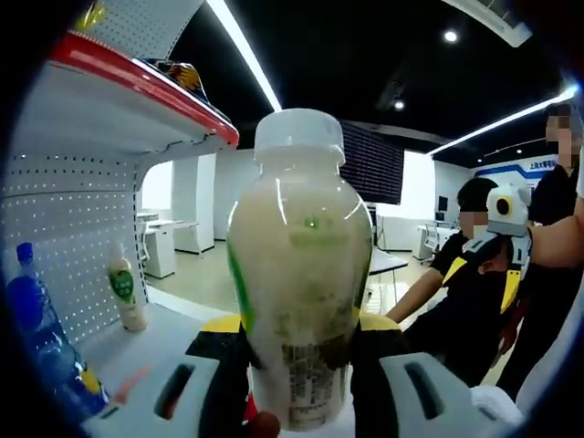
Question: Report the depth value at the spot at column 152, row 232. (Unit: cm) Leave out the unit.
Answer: 215

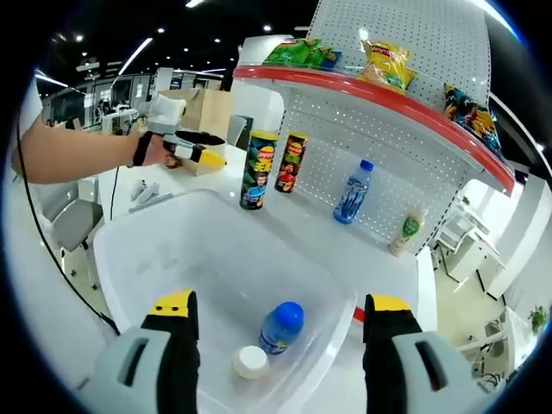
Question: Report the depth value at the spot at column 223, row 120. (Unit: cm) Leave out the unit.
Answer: 88

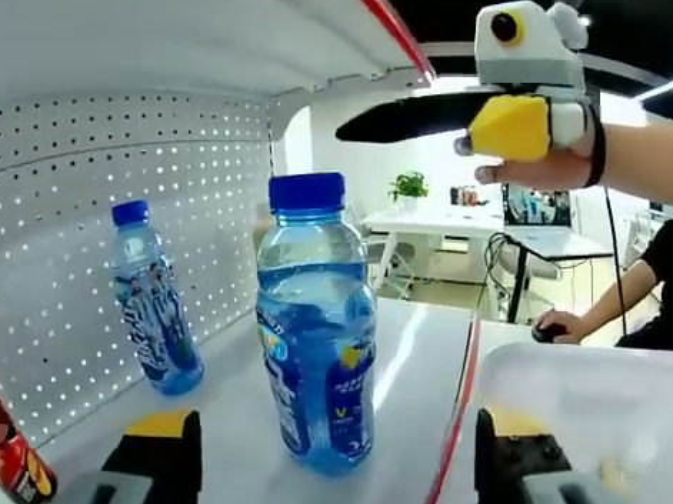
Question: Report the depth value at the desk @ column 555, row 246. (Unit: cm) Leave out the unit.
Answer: 76

